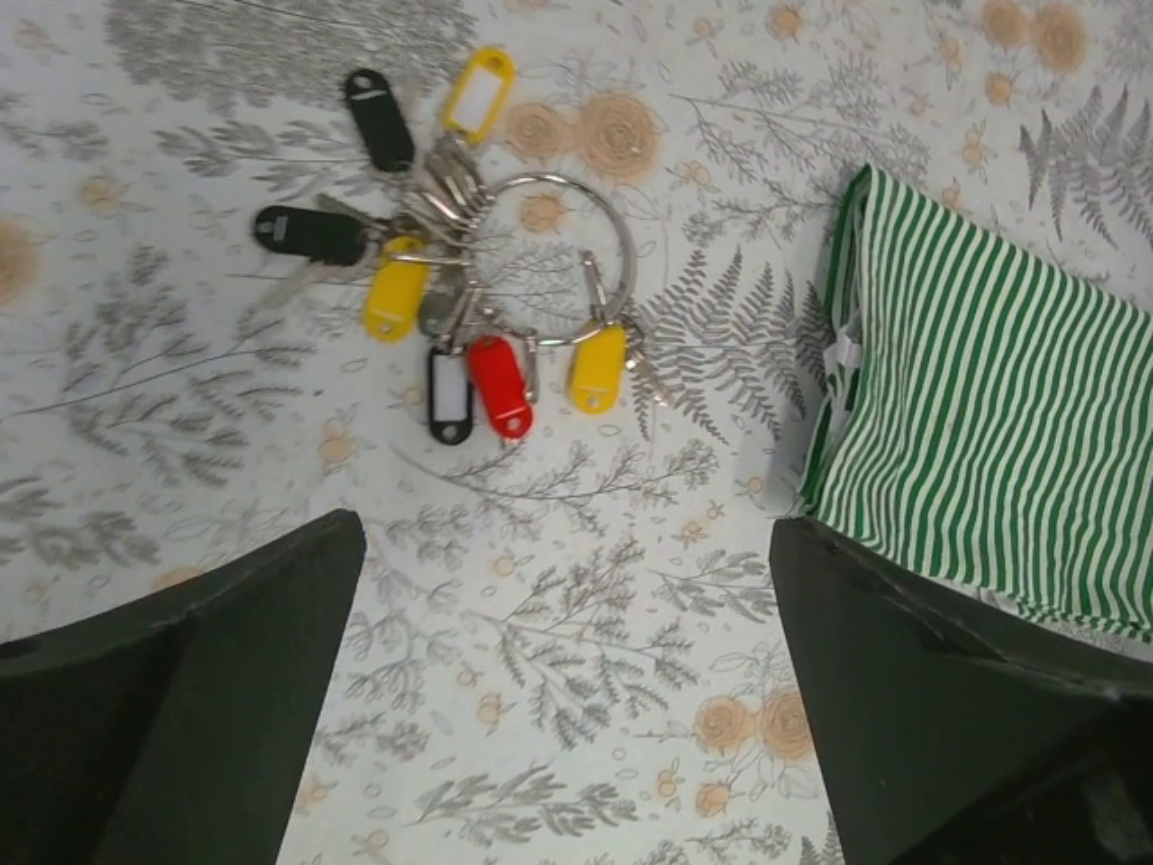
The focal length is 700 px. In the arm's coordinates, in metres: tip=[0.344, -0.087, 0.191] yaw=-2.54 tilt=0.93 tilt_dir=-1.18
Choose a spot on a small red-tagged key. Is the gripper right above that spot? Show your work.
Small red-tagged key: at (494, 368)
Where the gripper would land: (465, 492)
Gap right in the image ≈ 0.011 m
Gap up in the image ≈ 0.057 m
Image right, in the arm's axes = (cos(yaw), sin(yaw)) = (cos(-2.54), sin(-2.54)) = (-0.824, -0.566)
Image up, in the arm's axes = (-sin(yaw), cos(yaw)) = (0.566, -0.824)
Move = gap right * image right + gap up * image up = 0.011 * (-0.824, -0.566) + 0.057 * (0.566, -0.824) = (0.023, -0.053) m
Target = tip + move = (0.344, -0.087) + (0.023, -0.053) = (0.367, -0.140) m
Distance to move = sqrt(0.023^2 + (-0.053)^2) = 0.058 m
Lined up (within 0.02 m)? 0.058 >= 0.02, so no
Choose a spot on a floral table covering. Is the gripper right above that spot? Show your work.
Floral table covering: at (566, 689)
Where the gripper would land: (465, 492)
Gap right in the image ≈ 0.049 m
Gap up in the image ≈ -0.095 m
Image right, in the arm's axes = (cos(yaw), sin(yaw)) = (cos(-2.54), sin(-2.54)) = (-0.824, -0.566)
Image up, in the arm's axes = (-sin(yaw), cos(yaw)) = (0.566, -0.824)
Move = gap right * image right + gap up * image up = 0.049 * (-0.824, -0.566) + (-0.095) * (0.566, -0.824) = (-0.094, 0.051) m
Target = tip + move = (0.344, -0.087) + (-0.094, 0.051) = (0.250, -0.036) m
Distance to move = sqrt((-0.094)^2 + 0.051^2) = 0.107 m
Lined up (within 0.02 m)? 0.107 >= 0.02, so no
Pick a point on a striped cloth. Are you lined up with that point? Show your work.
Striped cloth: at (982, 449)
Where the gripper would land: (465, 492)
Gap right in the image ≈ 0.282 m
Gap up in the image ≈ 0.021 m
Image right, in the arm's axes = (cos(yaw), sin(yaw)) = (cos(-2.54), sin(-2.54)) = (-0.824, -0.566)
Image up, in the arm's axes = (-sin(yaw), cos(yaw)) = (0.566, -0.824)
Move = gap right * image right + gap up * image up = 0.282 * (-0.824, -0.566) + 0.021 * (0.566, -0.824) = (-0.220, -0.177) m
Target = tip + move = (0.344, -0.087) + (-0.220, -0.177) = (0.124, -0.264) m
Distance to move = sqrt((-0.220)^2 + (-0.177)^2) = 0.282 m
Lined up (within 0.02 m)? 0.282 >= 0.02, so no
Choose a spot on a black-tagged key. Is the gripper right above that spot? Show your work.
Black-tagged key: at (373, 107)
Where the gripper would land: (465, 492)
Gap right in the image ≈ -0.043 m
Gap up in the image ≈ 0.174 m
Image right, in the arm's axes = (cos(yaw), sin(yaw)) = (cos(-2.54), sin(-2.54)) = (-0.824, -0.566)
Image up, in the arm's axes = (-sin(yaw), cos(yaw)) = (0.566, -0.824)
Move = gap right * image right + gap up * image up = -0.043 * (-0.824, -0.566) + 0.174 * (0.566, -0.824) = (0.134, -0.119) m
Target = tip + move = (0.344, -0.087) + (0.134, -0.119) = (0.478, -0.206) m
Distance to move = sqrt(0.134^2 + (-0.119)^2) = 0.179 m
Lined up (within 0.02 m)? 0.179 >= 0.02, so no
